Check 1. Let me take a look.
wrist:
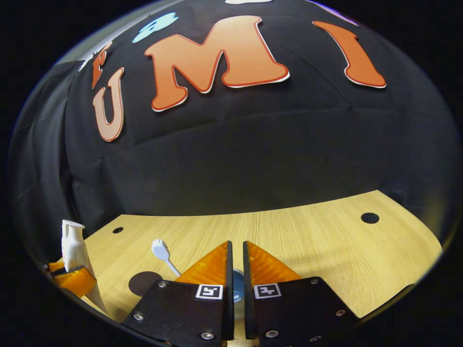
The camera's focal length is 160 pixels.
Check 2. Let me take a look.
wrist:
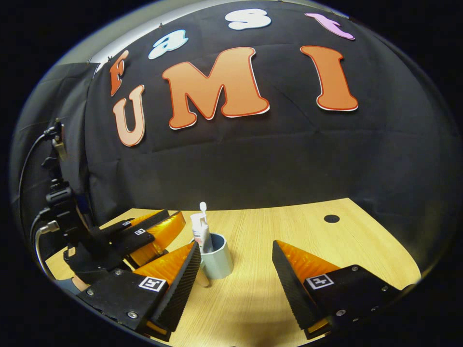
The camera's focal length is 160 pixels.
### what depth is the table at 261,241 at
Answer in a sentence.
I'd estimate 349 mm.

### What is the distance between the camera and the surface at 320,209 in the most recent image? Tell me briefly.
Estimated at 439 mm.

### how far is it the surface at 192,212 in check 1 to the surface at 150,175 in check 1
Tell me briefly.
Around 195 mm, point to point.

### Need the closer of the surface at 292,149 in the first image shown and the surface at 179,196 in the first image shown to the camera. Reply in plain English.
The surface at 292,149 in the first image shown, by the look of it.

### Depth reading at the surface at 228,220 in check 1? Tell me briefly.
Approximately 410 mm.

